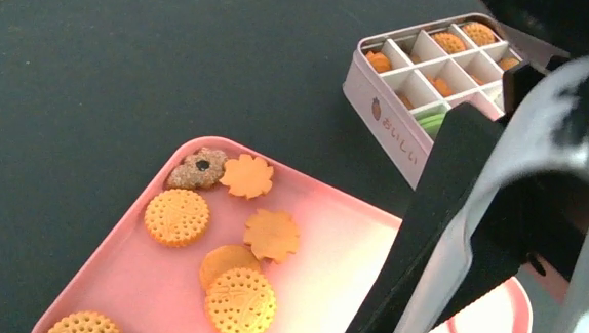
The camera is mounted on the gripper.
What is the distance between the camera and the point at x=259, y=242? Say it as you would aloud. Thirty-three centimetres.
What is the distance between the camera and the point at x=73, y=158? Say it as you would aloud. Thirty-six centimetres.
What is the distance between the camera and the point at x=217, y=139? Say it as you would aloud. Thirty-eight centimetres.
